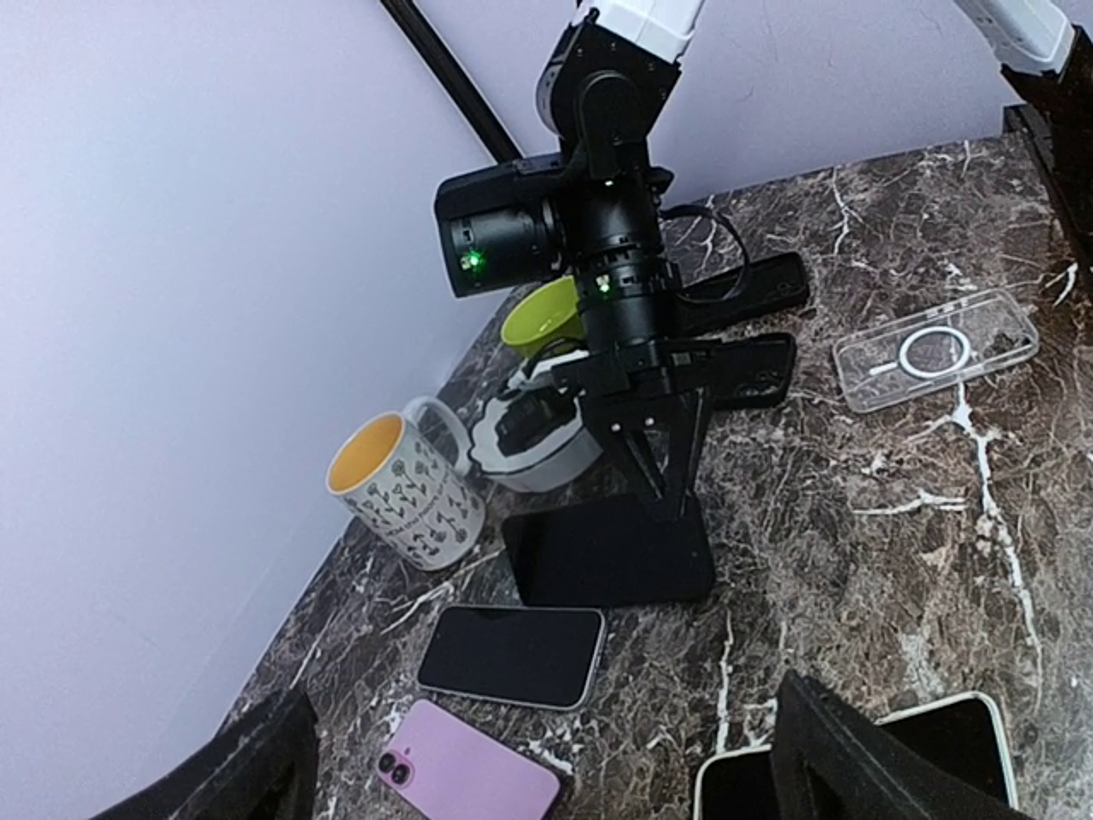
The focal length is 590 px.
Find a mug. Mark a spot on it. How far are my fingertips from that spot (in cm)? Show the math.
Where the fingertips would meet: at (546, 722), depth: about 9.2 cm
Mug: at (415, 499), depth: about 44.5 cm
Forward = object depth - fingertip depth = 44.5 - 9.2 = 35.3 cm
Right of the fingertips: about -9.3 cm
Down from the fingertips: about 1.4 cm
Distance = sqrt(forward^2 + right^2 + down^2) = sqrt(35.3^2 + (-9.3)^2 + 1.4^2) = 36.5 cm
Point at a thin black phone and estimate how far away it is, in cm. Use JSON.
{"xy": [958, 733], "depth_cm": 18.4}
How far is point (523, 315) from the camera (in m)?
0.66
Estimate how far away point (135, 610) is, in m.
0.48
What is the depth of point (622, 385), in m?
0.30
